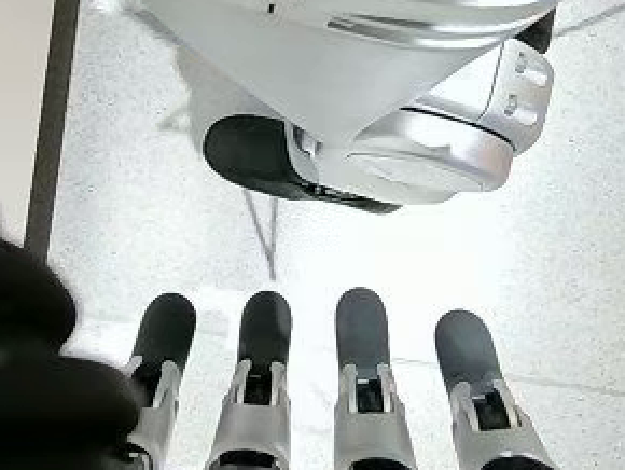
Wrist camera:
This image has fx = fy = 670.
Estimate the real-world distance between the spot at (220, 367) and the spot at (154, 160). (Unit: millimeters) Answer: 188
Say how far the spot at (173, 279) is from the spot at (537, 419). (Unit: millimeters) Answer: 333
Give me the depth of the spot at (154, 160). (Unit: millimeters) Answer: 577
Depth reading at the spot at (582, 37) (millimeters)? Answer: 579
the spot at (537, 419) further than 310 mm from cam Answer: yes
800 mm: is the spot at (173, 279) farther than that from the camera? Answer: no
